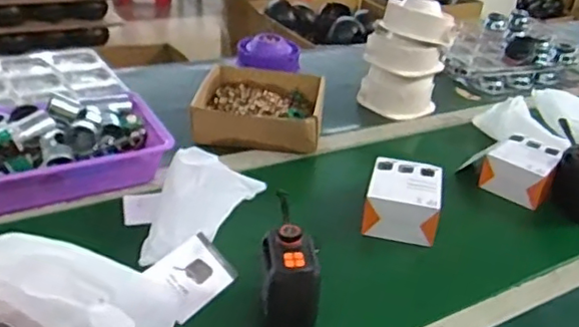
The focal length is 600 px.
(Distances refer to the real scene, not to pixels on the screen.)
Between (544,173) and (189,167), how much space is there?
0.527 meters

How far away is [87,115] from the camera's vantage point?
88.8 cm

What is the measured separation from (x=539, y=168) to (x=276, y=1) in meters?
1.300

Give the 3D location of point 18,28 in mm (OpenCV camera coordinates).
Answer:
(-969, -488, 2293)

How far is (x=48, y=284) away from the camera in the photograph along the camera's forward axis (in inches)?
23.63

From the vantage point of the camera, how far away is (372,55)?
1157mm

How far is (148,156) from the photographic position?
0.877 m

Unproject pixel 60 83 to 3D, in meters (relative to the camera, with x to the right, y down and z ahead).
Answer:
(-0.414, -0.146, 1.151)

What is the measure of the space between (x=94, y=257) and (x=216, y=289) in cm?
13.8

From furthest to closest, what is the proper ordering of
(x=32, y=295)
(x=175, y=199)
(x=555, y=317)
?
(x=175, y=199) → (x=555, y=317) → (x=32, y=295)

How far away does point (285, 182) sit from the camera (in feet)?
3.117

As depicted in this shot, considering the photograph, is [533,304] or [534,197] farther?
[534,197]

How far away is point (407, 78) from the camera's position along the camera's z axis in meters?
1.103

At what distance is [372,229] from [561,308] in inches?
10.21

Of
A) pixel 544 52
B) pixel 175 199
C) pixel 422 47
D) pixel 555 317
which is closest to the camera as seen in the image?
pixel 555 317

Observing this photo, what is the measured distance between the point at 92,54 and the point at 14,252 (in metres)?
0.716

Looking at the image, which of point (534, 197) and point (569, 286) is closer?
point (569, 286)

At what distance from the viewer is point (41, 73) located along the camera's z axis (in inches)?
46.79

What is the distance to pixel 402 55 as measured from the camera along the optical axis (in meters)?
1.102

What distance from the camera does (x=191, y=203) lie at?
0.759m

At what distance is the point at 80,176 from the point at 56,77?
41.2 centimetres

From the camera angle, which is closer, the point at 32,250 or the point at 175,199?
the point at 32,250

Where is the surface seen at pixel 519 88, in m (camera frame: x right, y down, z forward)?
(0.517, -0.168, 1.293)
